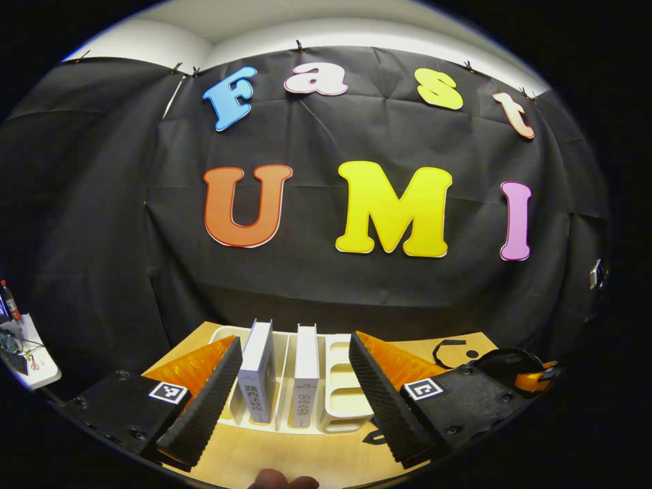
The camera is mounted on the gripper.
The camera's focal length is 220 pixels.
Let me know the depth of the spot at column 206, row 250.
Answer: 62.2 cm
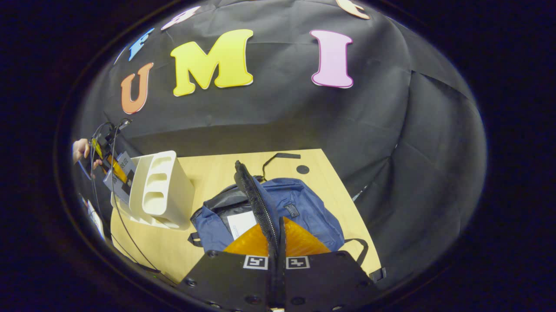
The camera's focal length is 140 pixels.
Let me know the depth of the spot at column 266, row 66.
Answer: 38.7 cm
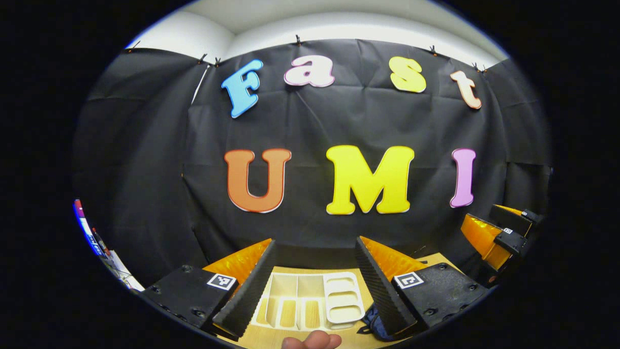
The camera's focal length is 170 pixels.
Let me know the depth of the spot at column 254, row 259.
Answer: 10.5 cm
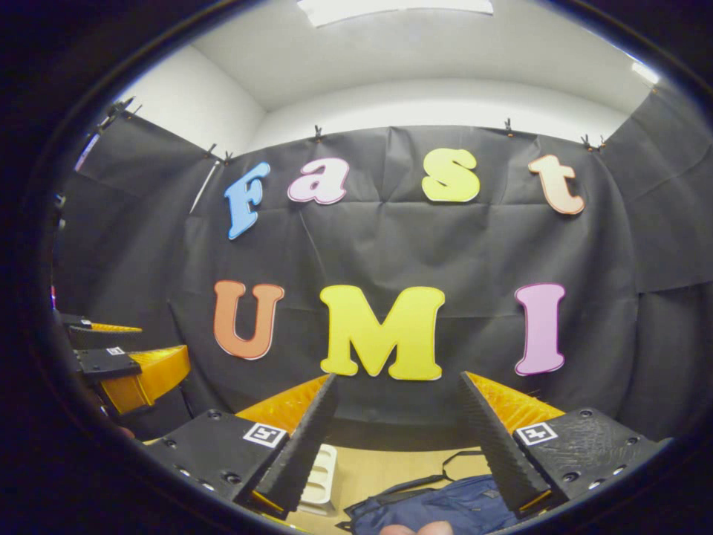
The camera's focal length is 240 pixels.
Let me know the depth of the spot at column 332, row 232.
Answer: 78.1 cm
